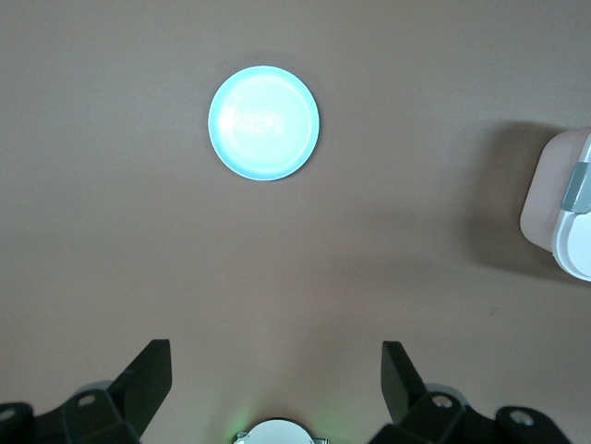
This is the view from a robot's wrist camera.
[request] Guess how far point (312, 259) is from the lens.
[reply] 654 mm
[request] What's the camera depth reading for point (356, 205)?
[reply] 633 mm
[request] Is point (390, 93) nearer than 900 mm to the camera or not? True or false?
[reply] true
[request] Tell me the distance between the camera and point (223, 161).
[reply] 608 mm
[request] Depth to point (51, 129), please.
[reply] 623 mm
[request] What's the camera's distance to point (548, 388)?
[reply] 690 mm
[request] At what distance from the camera does point (163, 278) appear?
[reply] 671 mm
